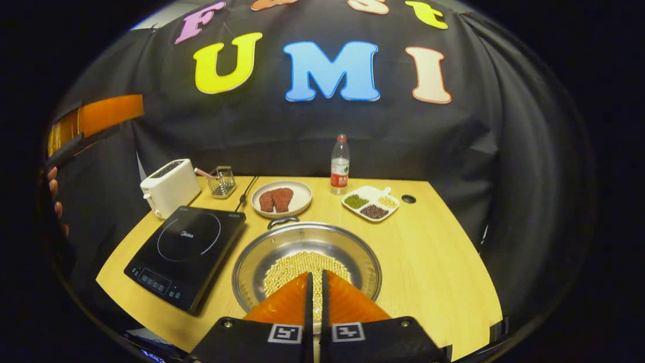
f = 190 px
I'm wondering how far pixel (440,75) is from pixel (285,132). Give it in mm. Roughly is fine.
694 mm
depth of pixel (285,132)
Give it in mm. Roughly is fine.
707 mm
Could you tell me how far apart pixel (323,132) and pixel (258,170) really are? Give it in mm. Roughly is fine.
338 mm
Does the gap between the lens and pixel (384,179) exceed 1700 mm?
No
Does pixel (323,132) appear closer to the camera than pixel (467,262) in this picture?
No
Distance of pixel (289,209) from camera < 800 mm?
Yes
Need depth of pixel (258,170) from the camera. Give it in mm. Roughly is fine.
788 mm
